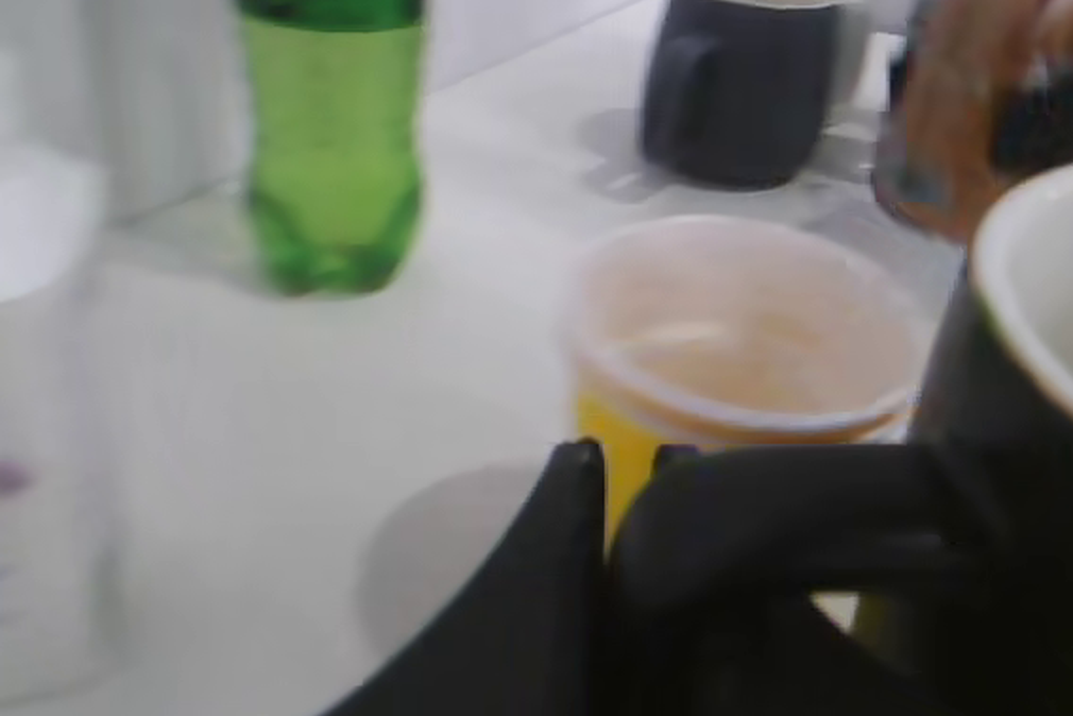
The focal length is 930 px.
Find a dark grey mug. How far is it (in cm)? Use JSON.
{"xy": [743, 68], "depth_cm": 39.8}
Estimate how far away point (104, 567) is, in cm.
18.8
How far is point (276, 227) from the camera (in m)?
0.307
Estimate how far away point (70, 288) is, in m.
0.162
